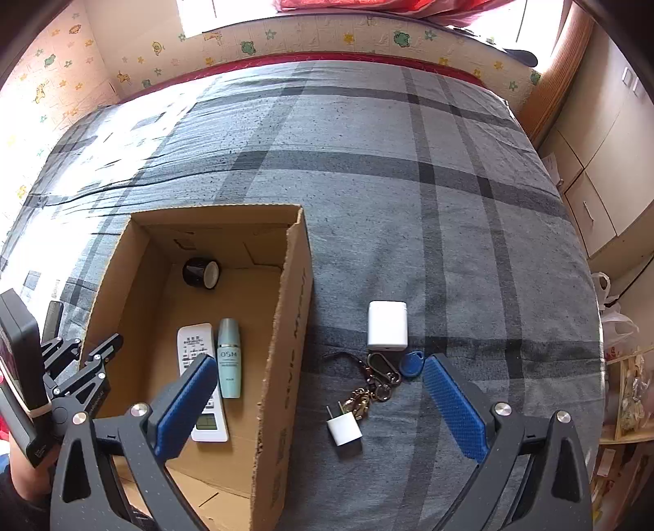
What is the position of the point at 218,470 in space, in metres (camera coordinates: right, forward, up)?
(-0.117, 0.209, -0.212)

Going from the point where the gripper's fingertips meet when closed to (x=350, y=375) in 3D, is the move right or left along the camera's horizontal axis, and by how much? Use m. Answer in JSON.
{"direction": "right", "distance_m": 0.029}

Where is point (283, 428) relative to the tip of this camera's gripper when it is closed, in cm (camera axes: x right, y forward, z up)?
(-3.3, 5.2, -8.3)

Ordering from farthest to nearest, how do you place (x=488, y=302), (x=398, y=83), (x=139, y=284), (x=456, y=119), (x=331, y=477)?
(x=398, y=83)
(x=456, y=119)
(x=488, y=302)
(x=139, y=284)
(x=331, y=477)

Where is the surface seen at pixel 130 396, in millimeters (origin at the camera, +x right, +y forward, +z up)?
(-245, 227, -145)

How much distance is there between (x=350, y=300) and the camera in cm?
28.8

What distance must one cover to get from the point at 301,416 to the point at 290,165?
0.369 m

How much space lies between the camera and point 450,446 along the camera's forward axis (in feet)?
0.682

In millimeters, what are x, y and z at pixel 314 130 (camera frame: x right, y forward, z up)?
(-16, 427, 298)

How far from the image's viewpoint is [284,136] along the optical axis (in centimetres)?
42.3

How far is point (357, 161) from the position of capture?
383 mm

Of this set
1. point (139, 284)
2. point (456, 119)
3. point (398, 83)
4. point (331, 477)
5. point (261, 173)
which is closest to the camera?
point (331, 477)

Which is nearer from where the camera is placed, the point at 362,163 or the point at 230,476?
the point at 230,476

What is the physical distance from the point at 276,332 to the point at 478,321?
244mm

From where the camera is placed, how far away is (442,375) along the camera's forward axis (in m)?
0.091

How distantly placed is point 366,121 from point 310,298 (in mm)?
395

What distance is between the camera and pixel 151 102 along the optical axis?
598mm

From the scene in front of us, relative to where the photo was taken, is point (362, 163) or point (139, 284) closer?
point (139, 284)

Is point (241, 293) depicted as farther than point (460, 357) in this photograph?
Yes

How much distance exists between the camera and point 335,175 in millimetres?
372

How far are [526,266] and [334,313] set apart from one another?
0.301 m

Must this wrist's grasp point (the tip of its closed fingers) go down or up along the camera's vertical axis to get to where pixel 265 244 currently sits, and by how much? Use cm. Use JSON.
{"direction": "up", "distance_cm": 7.8}

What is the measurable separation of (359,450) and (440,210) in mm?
336

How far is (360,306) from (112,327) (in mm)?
288

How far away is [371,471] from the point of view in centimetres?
20.7

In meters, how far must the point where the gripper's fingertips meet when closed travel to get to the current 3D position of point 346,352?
0.140

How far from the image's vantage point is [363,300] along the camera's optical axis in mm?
288
